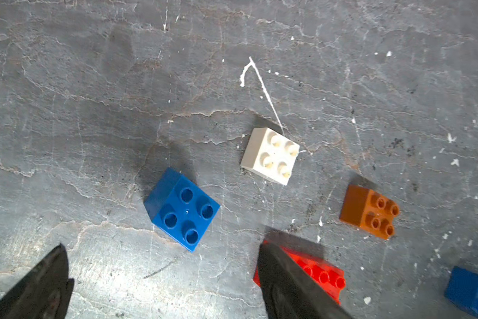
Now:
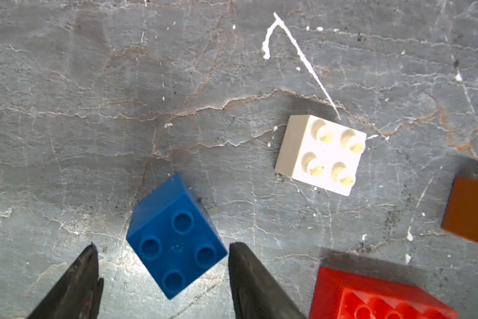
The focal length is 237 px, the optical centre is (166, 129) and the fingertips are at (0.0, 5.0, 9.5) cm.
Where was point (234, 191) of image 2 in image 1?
[211, 177]
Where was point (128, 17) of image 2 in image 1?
[151, 38]
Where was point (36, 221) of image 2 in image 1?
[55, 183]
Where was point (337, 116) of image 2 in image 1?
[282, 133]
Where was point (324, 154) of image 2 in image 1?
[274, 154]
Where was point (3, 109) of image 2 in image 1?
[41, 87]
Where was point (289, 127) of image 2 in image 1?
[253, 136]
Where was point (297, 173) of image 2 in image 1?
[256, 166]
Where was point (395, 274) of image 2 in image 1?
[310, 249]
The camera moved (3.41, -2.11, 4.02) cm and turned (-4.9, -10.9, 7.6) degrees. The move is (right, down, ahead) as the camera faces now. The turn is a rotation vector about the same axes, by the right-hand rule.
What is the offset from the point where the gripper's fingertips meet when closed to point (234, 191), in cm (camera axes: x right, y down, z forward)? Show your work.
Match in image 1: (211, 177)
Lens distortion: small
Corrected for the turn = (211, 177) rotated by (4.9, 10.9, -7.6) degrees = (264, 149)
Shift in y = 149 - 191 = -42 px
Pixels from centre = 149 - 129 = 20 px
Depth = (focal length * move down - pixels from centre * move ahead) / shift = (237 * (-2.11) - 20 * 4.02) / (-42) = (-500.07 - 80.4) / (-42) = -580.47 / (-42) = 13.8 cm
Right of the camera ~ 4.0 cm
Down from the camera ~ 3.4 cm
Offset = (right, down, depth) - fingertips = (4.0, 3.4, 13.8) - (0.0, 5.0, 9.5) = (4.0, -1.6, 4.3) cm
Between the fingers? no
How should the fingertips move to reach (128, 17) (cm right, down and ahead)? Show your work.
Match in image 1: (151, 38)
Lens distortion: small
Corrected for the turn = (151, 38) rotated by (4.9, 10.9, -7.6) degrees = (183, 14)
Shift in x = 183 - 128 = 55 px
Pixels from centre = 183 - 166 = 17 px
Depth = (focal length * move right - pixels from centre * move ahead) / shift = (237 * 3.41 - 17 * 4.02) / 55 = (808.17 - 68.34) / 55 = 739.83 / 55 = 13.5 cm
Right of the camera ~ -2.1 cm
Down from the camera ~ -5.9 cm
Offset = (right, down, depth) - fingertips = (-2.1, -5.9, 13.5) - (0.0, 5.0, 9.5) = (-2.1, -10.9, 4.0) cm
Between the fingers? no
